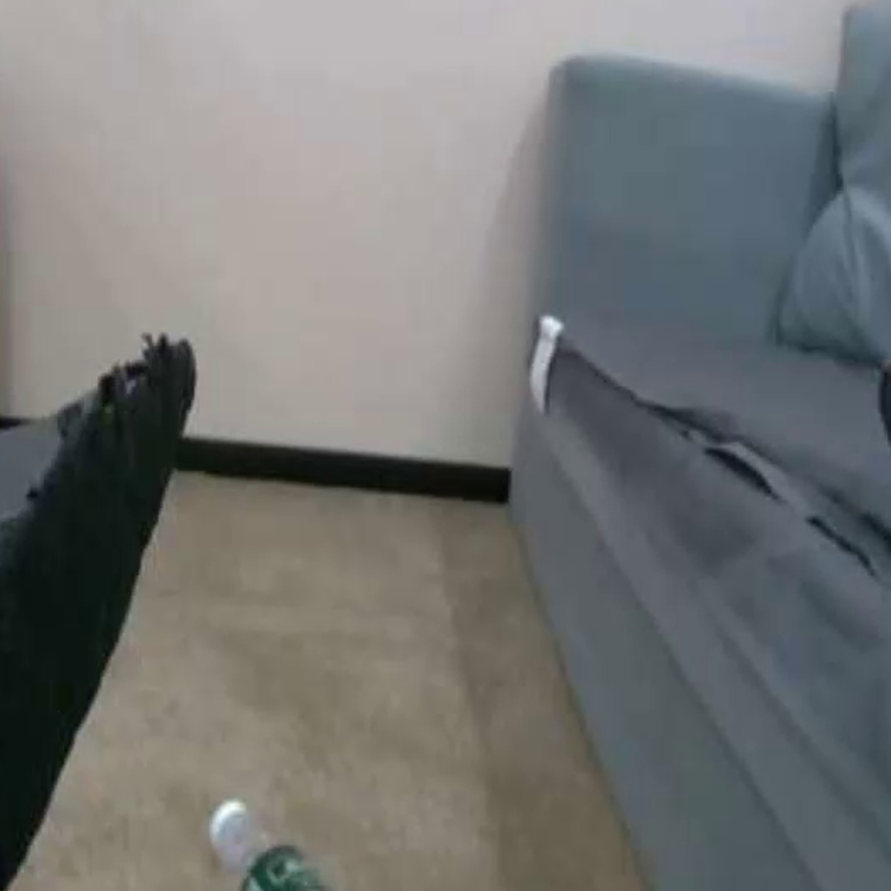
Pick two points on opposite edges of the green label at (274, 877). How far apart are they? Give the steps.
True size ~ 5.0 cm
Opposite edges: (245, 882), (315, 872)
Apparent size = sqrt((315 - 245)**2 + (882 - 872)**2) = 71 px
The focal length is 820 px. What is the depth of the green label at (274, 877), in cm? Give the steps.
Depth = focal length * true size / apparent size = 820 * 5.0 / 71 = 57.7 cm
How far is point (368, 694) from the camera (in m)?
0.911
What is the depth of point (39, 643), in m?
0.084
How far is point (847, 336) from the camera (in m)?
1.106
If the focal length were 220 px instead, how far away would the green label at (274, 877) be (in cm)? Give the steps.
Depth = focal length * true size / apparent size = 220 * 5.0 / 71 = 15.5 cm
